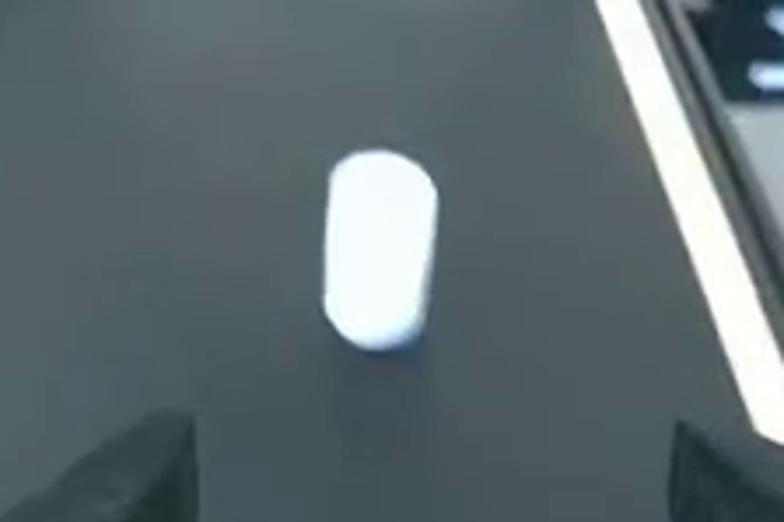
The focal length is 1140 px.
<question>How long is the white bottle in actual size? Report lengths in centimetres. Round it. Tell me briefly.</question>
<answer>Around 7 centimetres, longest side.</answer>
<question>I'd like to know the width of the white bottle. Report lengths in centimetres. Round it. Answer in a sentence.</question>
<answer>I'd estimate 3 centimetres.</answer>
